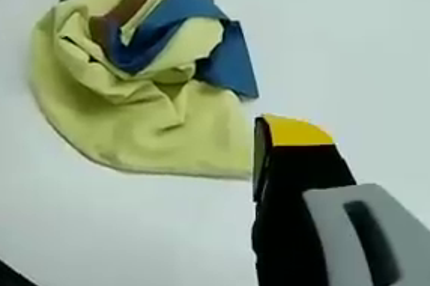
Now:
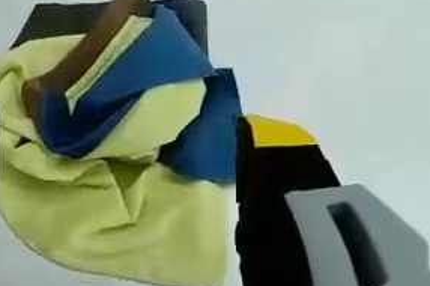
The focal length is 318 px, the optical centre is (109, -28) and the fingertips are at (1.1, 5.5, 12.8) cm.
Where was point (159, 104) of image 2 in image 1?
[196, 29]
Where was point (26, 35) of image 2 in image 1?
out of view
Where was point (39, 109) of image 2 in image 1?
[107, 33]
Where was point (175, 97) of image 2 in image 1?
[205, 25]
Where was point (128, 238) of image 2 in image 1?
[178, 137]
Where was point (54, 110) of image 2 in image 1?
[116, 37]
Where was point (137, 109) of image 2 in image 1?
[181, 32]
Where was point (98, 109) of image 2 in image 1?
[150, 34]
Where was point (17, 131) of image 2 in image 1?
[89, 51]
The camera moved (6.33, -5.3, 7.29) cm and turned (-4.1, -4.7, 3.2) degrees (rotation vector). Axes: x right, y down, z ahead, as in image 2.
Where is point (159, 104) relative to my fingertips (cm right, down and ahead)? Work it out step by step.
Match in image 1: (196, 29)
Lens distortion: noticeable, but triangulation still works here
Corrected for the turn = (196, 29) rotated by (4.1, 4.7, -3.2) degrees = (226, 1)
Disparity in y = 1 − 104 = -103 px
Pixels from centre = 1 − (-28) = 29 px
Depth = (focal length × move down − pixels from centre × move ahead) / disparity = (318 × (-5.3) − 29 × 7.29) / (-103) = (-1685.4 − 211.41) / (-103) = -1896.81 / (-103) = 18.4 cm
Right of the camera ≈ 3.1 cm
Down from the camera ≈ 8.2 cm
From the fingertips = (right, down, depth) − fingertips = (3.1, 8.2, 18.4) − (1.1, 5.5, 12.8) = (2.0, 2.7, 5.6) cm
Would the fingertips close on that exact spot? no
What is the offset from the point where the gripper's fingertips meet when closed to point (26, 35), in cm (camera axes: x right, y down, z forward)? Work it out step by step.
Match in image 1: out of view, so can't triangulate
Estimated depth ≈ 31.0 cm
Right of the camera ≈ -8.4 cm
Down from the camera ≈ 6.4 cm
From the fingertips = (right, down, depth) − fingertips = (-8.4, 6.4, 31.0) − (1.1, 5.5, 12.8) = (-9.5, 0.9, 18.2) cm
Would the fingertips close on that exact spot? no
